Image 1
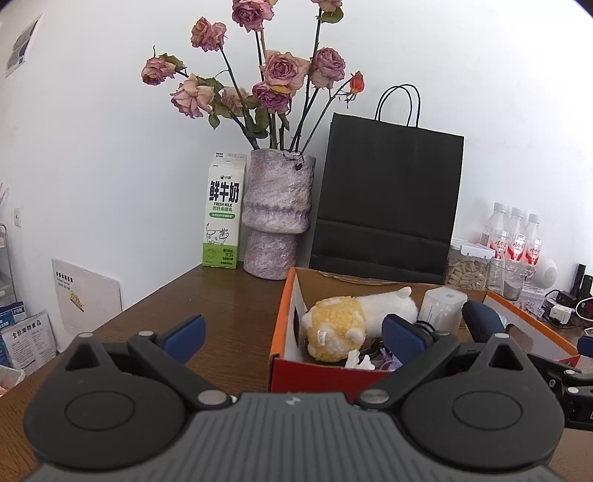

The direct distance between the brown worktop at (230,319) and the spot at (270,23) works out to 675 mm.
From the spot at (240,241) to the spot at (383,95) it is 431 mm.
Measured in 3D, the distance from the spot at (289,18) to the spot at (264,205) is 497 mm.
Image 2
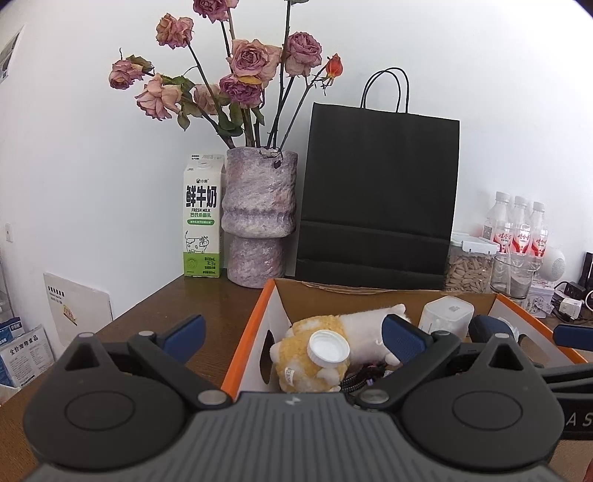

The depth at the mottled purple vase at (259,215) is 444 mm.
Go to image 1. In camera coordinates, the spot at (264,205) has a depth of 484 mm.
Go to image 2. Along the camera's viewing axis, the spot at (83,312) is 737 mm out.
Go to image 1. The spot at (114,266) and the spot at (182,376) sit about 849 mm from each other.
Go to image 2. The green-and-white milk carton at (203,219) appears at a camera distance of 489 mm.
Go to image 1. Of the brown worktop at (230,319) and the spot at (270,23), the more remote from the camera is the spot at (270,23).
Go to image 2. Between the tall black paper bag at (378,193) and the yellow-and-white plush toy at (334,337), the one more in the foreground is the yellow-and-white plush toy.
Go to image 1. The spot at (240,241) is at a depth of 574 mm.
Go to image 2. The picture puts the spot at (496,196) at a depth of 455 mm.
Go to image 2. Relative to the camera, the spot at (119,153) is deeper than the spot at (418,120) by 208 mm.
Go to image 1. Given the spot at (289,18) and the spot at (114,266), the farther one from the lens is the spot at (114,266).
